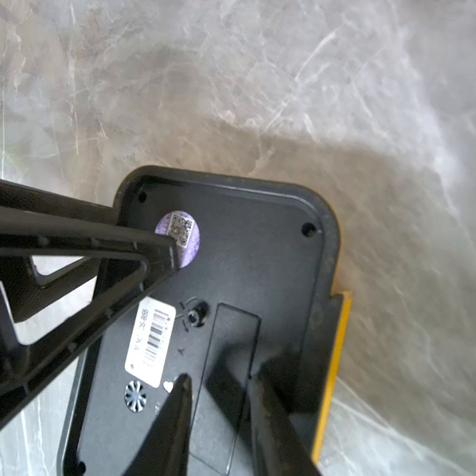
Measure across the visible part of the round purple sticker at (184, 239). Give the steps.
Actual size ≈ 2.2 cm
Edge pixels: (166, 214), (195, 255)
Size in pixels = sqrt((195 - 166)^2 + (255 - 214)^2) = 50 px
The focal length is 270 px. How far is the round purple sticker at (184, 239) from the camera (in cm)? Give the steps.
Distance from the camera = focal length * actual size / size in pixels = 270 * 2.2 / 50 = 11.9 cm
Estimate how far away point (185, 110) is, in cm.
16.5
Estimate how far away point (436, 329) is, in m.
0.10
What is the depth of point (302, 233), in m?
0.10
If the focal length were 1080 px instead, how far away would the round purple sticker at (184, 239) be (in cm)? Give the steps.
Distance from the camera = focal length * actual size / size in pixels = 1080 * 2.2 / 50 = 47.5 cm
